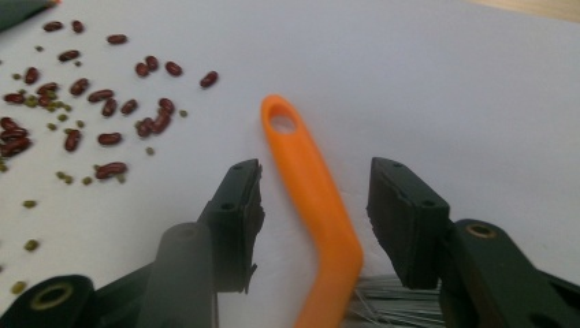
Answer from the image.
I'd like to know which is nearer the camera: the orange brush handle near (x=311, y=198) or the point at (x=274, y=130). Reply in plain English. Measured from the camera, the closer of the orange brush handle near (x=311, y=198) and the point at (x=274, y=130) is the orange brush handle near (x=311, y=198).
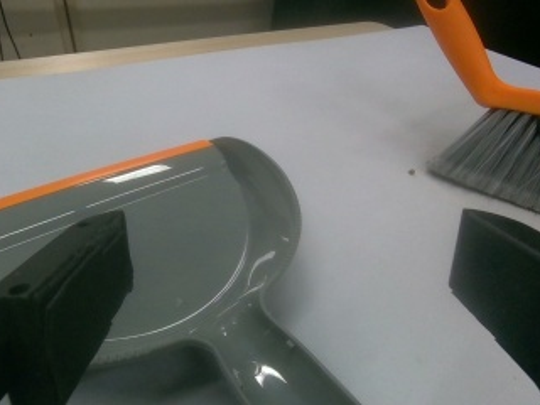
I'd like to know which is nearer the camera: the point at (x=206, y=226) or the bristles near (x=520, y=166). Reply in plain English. Measured from the camera, the closer of the point at (x=206, y=226) and the bristles near (x=520, y=166) is the point at (x=206, y=226).
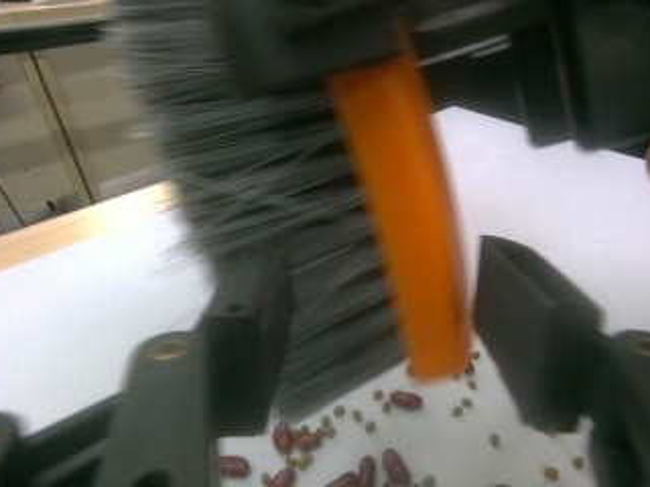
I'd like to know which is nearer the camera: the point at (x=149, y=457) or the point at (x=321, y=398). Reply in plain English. Measured from the camera, the closer of the point at (x=149, y=457) and the point at (x=321, y=398) is the point at (x=149, y=457).
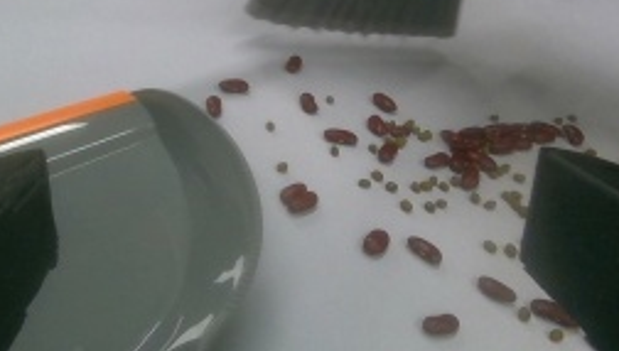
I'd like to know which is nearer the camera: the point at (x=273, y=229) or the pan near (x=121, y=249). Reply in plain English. Measured from the camera, the closer of the point at (x=273, y=229) and the pan near (x=121, y=249) is the pan near (x=121, y=249).
